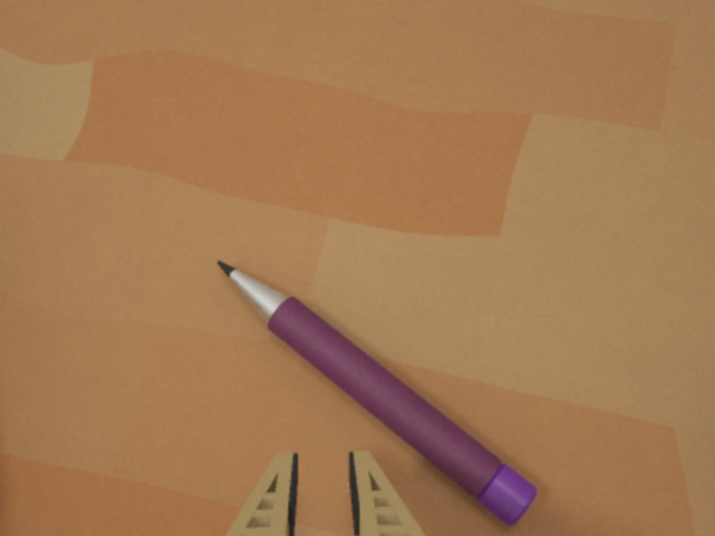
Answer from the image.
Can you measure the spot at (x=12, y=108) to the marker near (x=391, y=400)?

18.8 centimeters

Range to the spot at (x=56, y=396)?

21.2 centimeters

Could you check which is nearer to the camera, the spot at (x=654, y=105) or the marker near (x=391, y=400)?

The marker near (x=391, y=400)

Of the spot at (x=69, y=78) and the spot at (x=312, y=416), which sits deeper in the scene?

The spot at (x=69, y=78)

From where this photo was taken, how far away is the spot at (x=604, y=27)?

25.9 centimeters

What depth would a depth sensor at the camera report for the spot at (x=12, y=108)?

25.9 centimeters

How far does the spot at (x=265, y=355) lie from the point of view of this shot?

21.4 centimeters

